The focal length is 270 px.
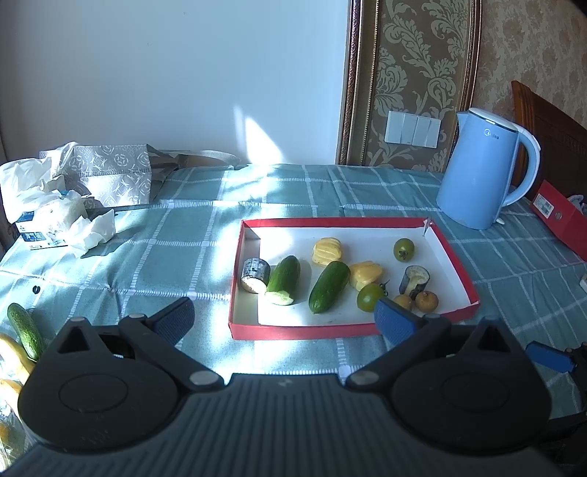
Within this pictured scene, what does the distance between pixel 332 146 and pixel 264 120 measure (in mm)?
205

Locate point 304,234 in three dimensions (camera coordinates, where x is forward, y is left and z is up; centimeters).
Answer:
(42.3, -3.1, -0.2)

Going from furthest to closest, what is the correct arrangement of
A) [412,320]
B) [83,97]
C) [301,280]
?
[83,97], [301,280], [412,320]

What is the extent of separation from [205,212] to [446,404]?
18.56 inches

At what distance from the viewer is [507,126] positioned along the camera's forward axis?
34.8cm

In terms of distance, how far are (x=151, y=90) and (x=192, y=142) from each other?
0.203 metres

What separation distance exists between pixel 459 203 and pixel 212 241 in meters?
0.478

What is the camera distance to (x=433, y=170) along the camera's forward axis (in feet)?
2.436

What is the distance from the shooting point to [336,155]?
0.698 m

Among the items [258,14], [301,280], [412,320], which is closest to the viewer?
[412,320]

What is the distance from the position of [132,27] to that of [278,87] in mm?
464

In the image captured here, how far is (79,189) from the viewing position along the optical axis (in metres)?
0.441

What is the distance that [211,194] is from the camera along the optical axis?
526mm

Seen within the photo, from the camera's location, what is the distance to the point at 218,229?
439 mm

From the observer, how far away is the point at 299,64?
608 millimetres

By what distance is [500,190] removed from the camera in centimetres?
42.4

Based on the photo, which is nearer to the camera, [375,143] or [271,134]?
[375,143]

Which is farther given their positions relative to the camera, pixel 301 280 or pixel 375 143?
pixel 375 143

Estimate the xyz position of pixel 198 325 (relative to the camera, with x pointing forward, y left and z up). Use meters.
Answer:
(0.296, 0.100, -0.108)

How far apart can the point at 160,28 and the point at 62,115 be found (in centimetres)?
43.6

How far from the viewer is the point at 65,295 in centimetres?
30.1

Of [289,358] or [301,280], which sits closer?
[289,358]

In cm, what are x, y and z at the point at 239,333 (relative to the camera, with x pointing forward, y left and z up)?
(27.2, 4.8, -10.6)
